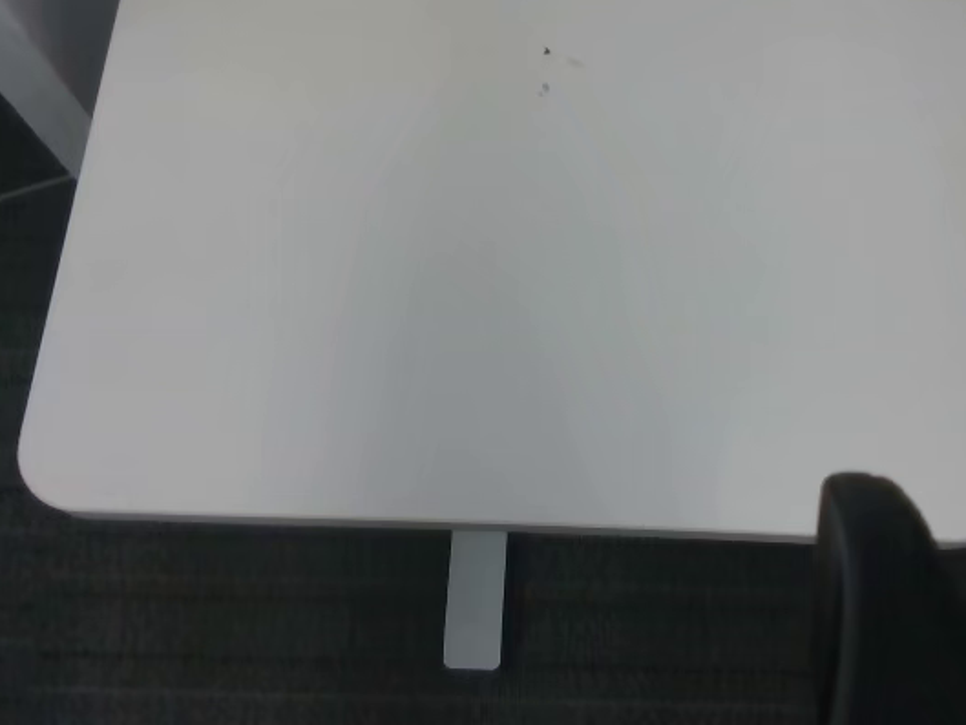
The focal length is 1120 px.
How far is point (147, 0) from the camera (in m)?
0.579
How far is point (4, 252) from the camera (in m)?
1.502
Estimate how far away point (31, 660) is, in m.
1.298
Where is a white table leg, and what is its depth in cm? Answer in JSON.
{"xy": [473, 625], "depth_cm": 127.8}
